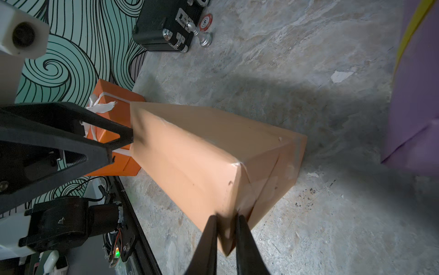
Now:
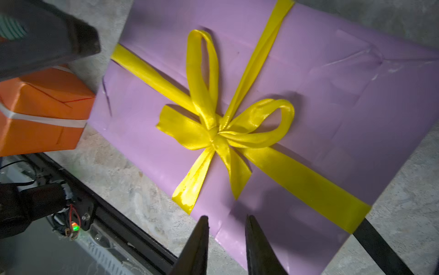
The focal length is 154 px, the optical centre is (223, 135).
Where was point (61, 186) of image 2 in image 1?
[117, 209]
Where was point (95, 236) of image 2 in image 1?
[128, 272]
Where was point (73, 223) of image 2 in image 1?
[116, 248]
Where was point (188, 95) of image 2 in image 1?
moved
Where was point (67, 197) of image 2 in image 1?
[119, 221]
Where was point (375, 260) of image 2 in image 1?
out of view
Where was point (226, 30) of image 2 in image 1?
moved
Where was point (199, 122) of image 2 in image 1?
moved
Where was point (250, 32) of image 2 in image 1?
moved
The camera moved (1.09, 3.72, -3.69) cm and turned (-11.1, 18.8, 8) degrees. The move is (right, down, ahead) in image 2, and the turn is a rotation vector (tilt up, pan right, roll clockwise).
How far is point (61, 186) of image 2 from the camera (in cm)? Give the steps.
Match in image 1: (117, 209)
Lens distortion: small, but non-square pixels can throw off triangulation
Depth by eye ≈ 34.4 cm
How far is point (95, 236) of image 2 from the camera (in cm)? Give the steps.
Match in image 1: (128, 272)
Lens distortion: small, but non-square pixels can throw off triangulation
Depth by eye ≈ 33.6 cm
